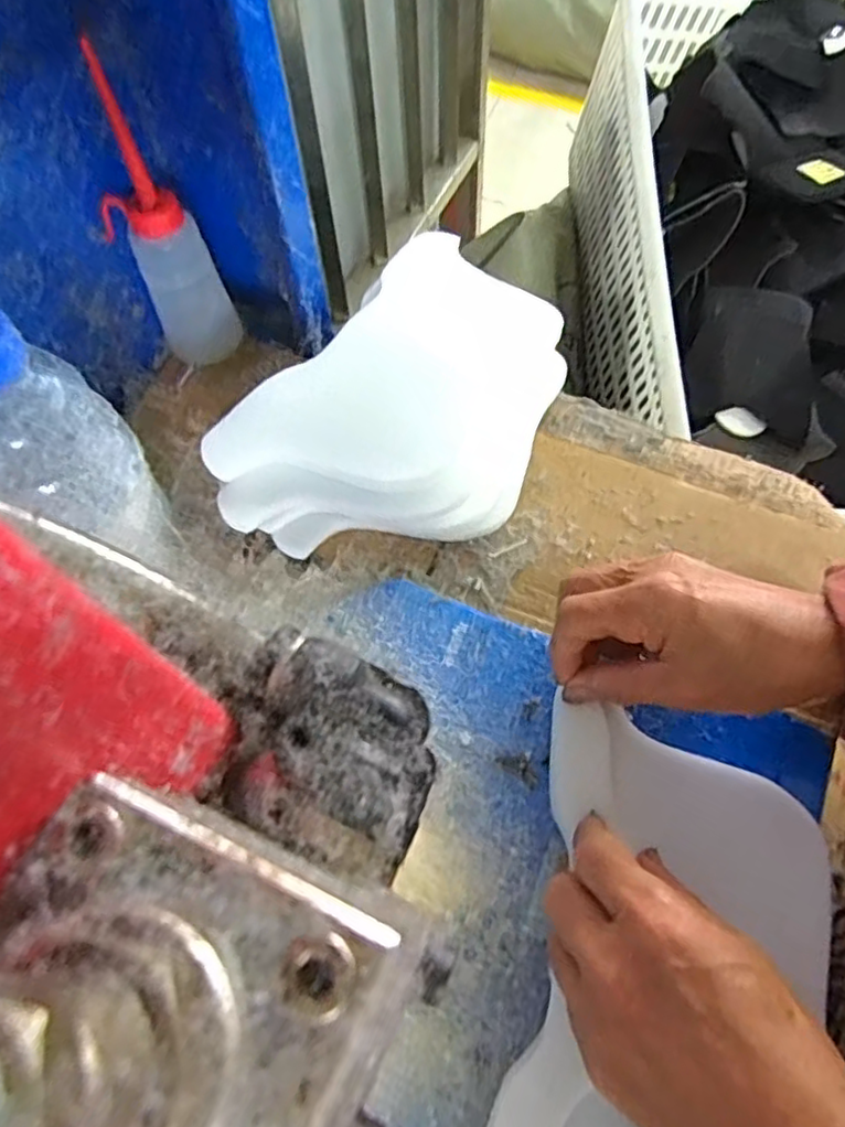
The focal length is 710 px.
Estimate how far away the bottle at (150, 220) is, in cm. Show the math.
Edges: (80, 44), (242, 332)
Real span ≈ 20.6 cm
Span in pixels = √((242 - 80)² + (332 - 44)²) = 330 px
Distance from the camera = focal length × real span / span in pixels = 710 × 20.6 / 330 = 44.3 cm
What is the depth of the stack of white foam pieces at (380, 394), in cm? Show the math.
Edges: (279, 550), (543, 299)
Real span ≈ 23.4 cm
Span in pixels = √((543 - 279)² + (550 - 299)²) = 364 px
Distance from the camera = focal length × real span / span in pixels = 710 × 23.4 / 364 = 45.6 cm
